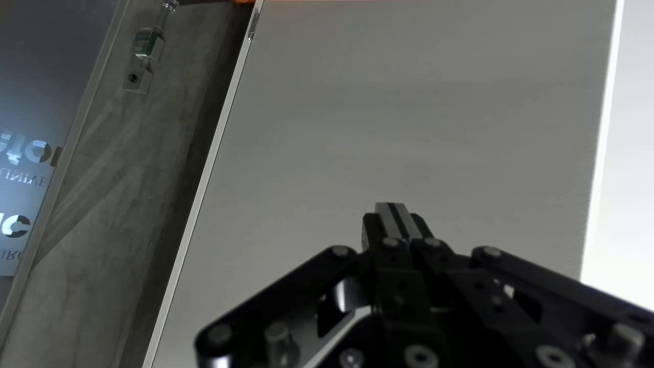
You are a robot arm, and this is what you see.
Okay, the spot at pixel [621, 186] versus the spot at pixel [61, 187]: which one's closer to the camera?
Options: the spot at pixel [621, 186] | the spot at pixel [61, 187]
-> the spot at pixel [621, 186]
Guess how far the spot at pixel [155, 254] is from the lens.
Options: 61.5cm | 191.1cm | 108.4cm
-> 108.4cm
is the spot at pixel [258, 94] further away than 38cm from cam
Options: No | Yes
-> Yes
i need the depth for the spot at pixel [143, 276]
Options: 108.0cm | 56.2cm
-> 108.0cm
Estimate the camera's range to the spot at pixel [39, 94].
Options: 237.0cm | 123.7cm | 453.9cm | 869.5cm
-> 123.7cm
